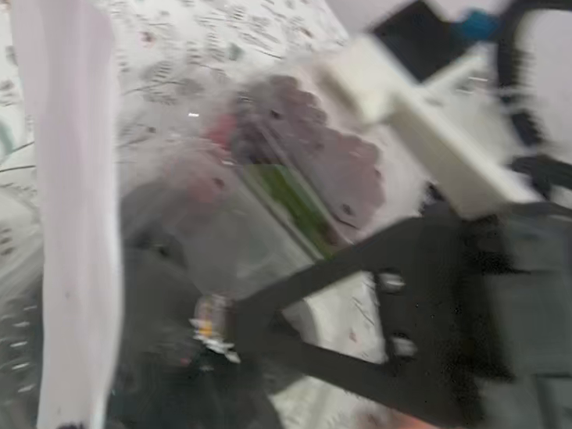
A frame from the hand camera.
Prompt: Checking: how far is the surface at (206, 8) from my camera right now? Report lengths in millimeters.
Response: roughly 532 mm

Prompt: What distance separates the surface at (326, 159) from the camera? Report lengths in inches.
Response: roughly 15.0 in

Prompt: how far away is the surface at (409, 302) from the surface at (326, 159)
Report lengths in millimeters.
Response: roughly 183 mm

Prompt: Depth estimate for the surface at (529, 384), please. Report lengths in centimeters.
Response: roughly 18.7 cm

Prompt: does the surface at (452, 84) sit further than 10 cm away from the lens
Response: yes

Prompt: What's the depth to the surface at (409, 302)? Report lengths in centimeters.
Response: roughly 20.9 cm

